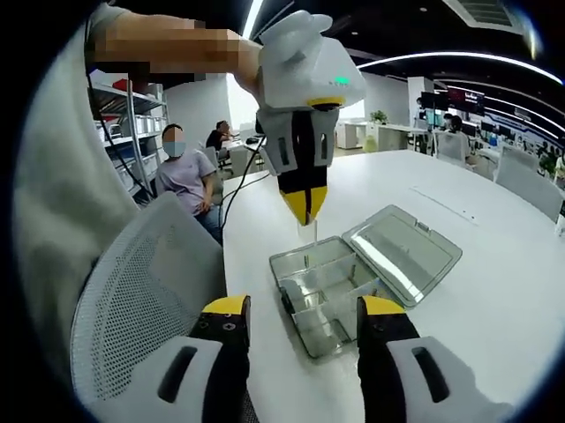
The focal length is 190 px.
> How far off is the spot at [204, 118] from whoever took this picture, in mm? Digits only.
3120
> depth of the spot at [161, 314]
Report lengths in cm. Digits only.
15.9
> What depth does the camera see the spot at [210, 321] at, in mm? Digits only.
73
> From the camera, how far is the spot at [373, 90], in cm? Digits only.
397.6
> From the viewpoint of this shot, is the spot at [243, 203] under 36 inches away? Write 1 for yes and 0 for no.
1
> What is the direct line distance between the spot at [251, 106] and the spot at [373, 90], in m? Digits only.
3.359
